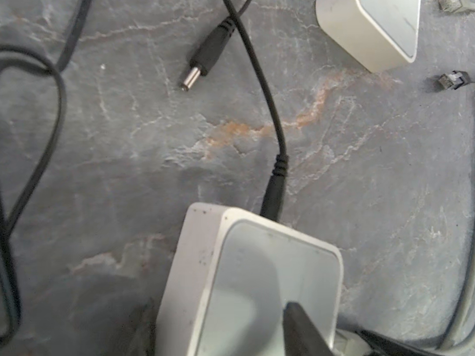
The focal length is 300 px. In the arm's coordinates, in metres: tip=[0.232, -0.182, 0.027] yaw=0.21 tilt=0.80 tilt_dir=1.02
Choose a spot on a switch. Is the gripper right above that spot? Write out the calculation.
Switch: pixel (255, 296)
Spot straight below the gripper: (208, 326)
Error right in the picture ≈ 0.008 m
Error up in the picture ≈ 0.010 m
Picture right, in the arm's axes = (cos(yaw), sin(yaw)) = (cos(0.21), sin(0.21)) = (0.978, 0.208)
Picture up, in the arm's axes = (-sin(yaw), cos(yaw)) = (-0.208, 0.978)
Move = error right · picture right + error up · picture up = 0.008 · (0.978, 0.208) + 0.010 · (-0.208, 0.978) = (0.006, 0.011) m
Target = tip + move = (0.232, -0.182) + (0.006, 0.011) = (0.238, -0.171) m
Distance to move = √(0.006² + 0.011²) = 0.013 m
Lined up (within 0.02 m)? 0.013 < 0.02, so yes
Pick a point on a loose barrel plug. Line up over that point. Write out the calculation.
Loose barrel plug: pixel (204, 59)
Spot straight below the gripper: (208, 326)
Error right in the picture ≈ 0.005 m
Error up in the picture ≈ 0.085 m
Picture right, in the arm's axes = (cos(yaw), sin(yaw)) = (cos(0.21), sin(0.21)) = (0.978, 0.208)
Picture up, in the arm's axes = (-sin(yaw), cos(yaw)) = (-0.208, 0.978)
Move = error right · picture right + error up · picture up = 0.005 · (0.978, 0.208) + 0.085 · (-0.208, 0.978) = (-0.013, 0.084) m
Target = tip + move = (0.232, -0.182) + (-0.013, 0.084) = (0.219, -0.098) m
Distance to move = √((-0.013)² + 0.084²) = 0.085 m
Lined up already (within 0.02 m)? 0.085 ≥ 0.02, so no
